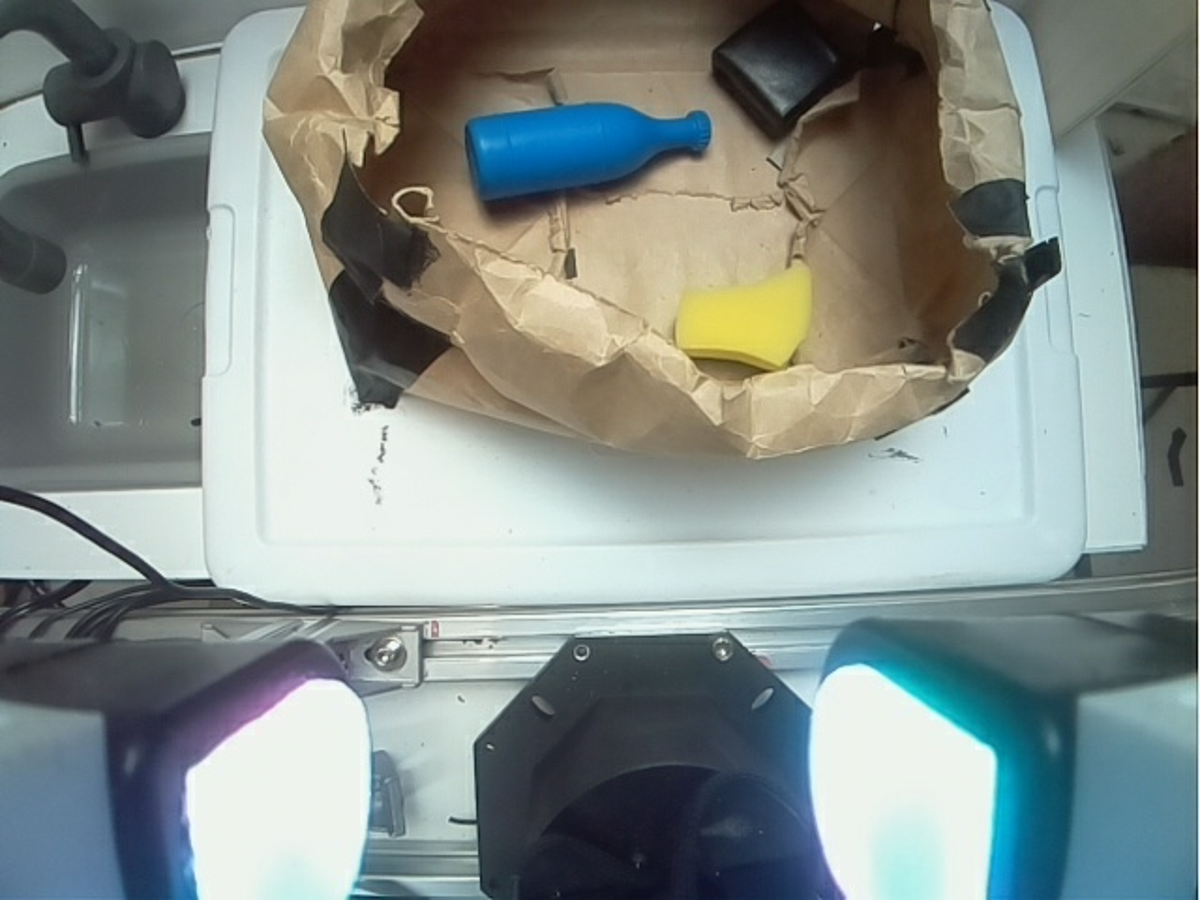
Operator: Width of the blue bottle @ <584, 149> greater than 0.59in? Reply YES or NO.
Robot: YES.
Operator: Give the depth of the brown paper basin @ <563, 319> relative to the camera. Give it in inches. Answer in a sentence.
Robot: The brown paper basin @ <563, 319> appears at a camera distance of 7in.
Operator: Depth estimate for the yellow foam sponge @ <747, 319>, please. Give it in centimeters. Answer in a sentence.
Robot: Measured from the camera, the yellow foam sponge @ <747, 319> is 25cm away.
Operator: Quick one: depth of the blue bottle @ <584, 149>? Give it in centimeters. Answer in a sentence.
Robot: The blue bottle @ <584, 149> sits 26cm from the camera.
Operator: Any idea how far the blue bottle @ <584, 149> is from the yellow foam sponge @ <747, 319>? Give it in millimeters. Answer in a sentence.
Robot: The Euclidean distance from the blue bottle @ <584, 149> to the yellow foam sponge @ <747, 319> measures 100mm.
